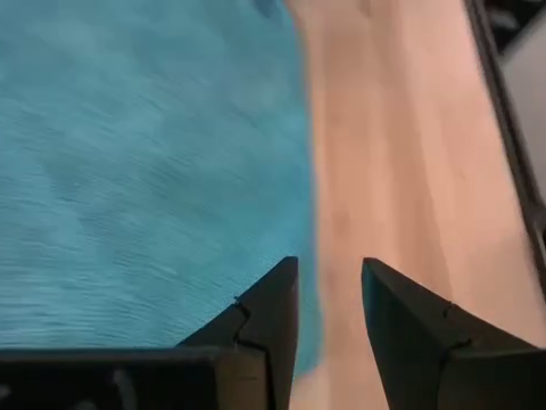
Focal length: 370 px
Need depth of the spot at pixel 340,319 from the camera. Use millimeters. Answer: 188 mm.
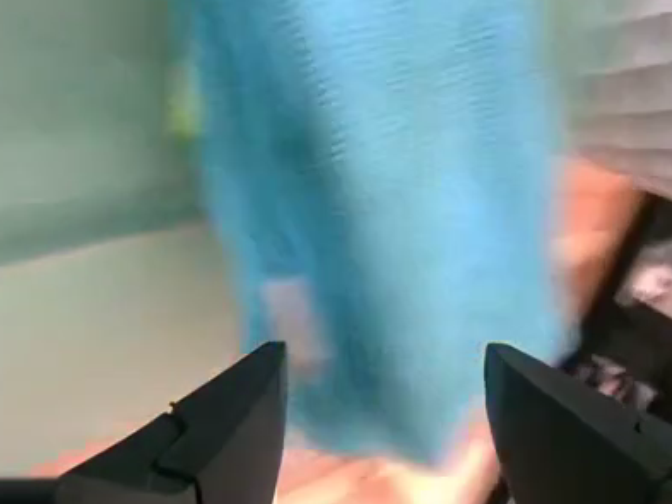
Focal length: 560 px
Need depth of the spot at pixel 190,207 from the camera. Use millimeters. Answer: 181 mm.
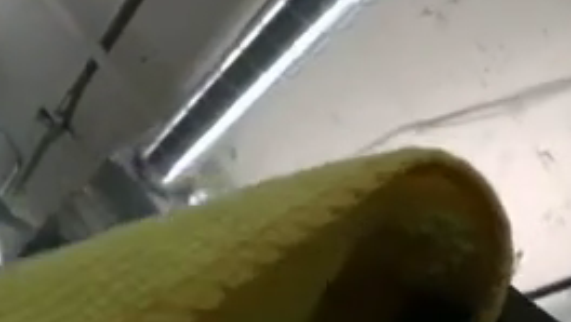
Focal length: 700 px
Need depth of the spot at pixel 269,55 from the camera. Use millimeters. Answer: 2130 mm.
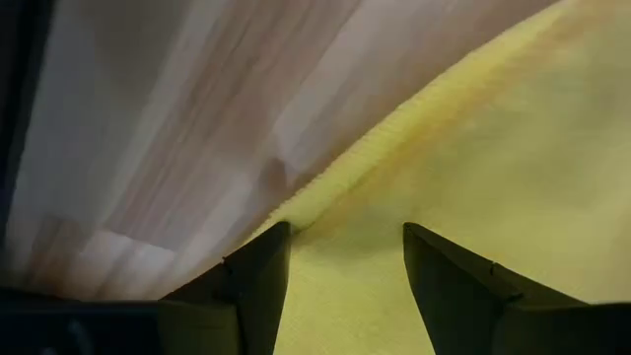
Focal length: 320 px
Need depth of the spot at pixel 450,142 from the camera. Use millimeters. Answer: 94 mm.
